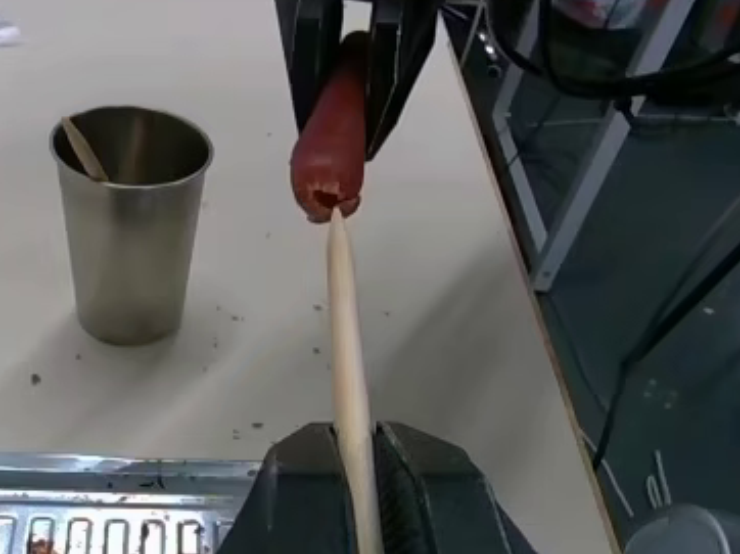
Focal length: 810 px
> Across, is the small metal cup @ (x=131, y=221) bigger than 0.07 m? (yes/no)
no
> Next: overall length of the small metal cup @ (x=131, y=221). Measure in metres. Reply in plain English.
In real life, the small metal cup @ (x=131, y=221) is about 0.093 m long.
